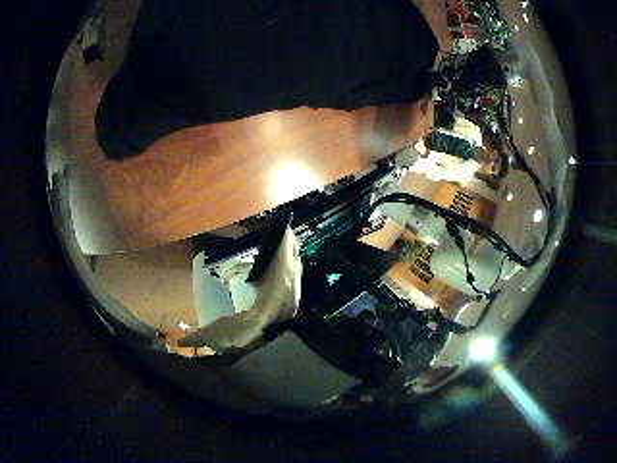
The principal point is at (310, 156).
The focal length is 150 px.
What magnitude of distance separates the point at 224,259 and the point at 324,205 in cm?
25.5

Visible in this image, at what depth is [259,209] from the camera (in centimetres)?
17.7

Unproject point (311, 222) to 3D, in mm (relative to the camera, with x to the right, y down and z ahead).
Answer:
(1, 153, 318)

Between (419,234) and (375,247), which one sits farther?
(375,247)

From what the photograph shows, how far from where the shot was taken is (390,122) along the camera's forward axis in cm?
26.2

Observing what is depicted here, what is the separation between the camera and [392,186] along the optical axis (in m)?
0.43

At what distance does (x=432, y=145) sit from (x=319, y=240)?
1014 millimetres

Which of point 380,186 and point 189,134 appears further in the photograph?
point 380,186

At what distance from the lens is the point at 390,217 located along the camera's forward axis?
38.6cm

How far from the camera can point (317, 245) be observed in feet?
1.19

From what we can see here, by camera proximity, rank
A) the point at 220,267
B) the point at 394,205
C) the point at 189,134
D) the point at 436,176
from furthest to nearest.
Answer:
the point at 436,176, the point at 394,205, the point at 220,267, the point at 189,134

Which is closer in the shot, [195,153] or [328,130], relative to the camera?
[195,153]

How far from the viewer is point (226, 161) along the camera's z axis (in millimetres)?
139

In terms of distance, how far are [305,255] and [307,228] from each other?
10.8cm

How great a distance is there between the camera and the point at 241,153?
145mm

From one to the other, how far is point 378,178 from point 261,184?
35.3 cm

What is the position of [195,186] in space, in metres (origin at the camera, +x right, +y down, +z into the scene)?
(-0.122, 0.032, 0.128)

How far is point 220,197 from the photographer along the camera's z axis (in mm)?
146

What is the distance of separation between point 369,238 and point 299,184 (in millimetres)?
2771

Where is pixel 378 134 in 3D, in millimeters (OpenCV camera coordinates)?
(126, -41, 253)

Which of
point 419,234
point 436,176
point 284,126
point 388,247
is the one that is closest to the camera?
point 284,126

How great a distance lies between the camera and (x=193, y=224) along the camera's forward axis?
135mm

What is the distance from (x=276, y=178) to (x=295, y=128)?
6.5 centimetres
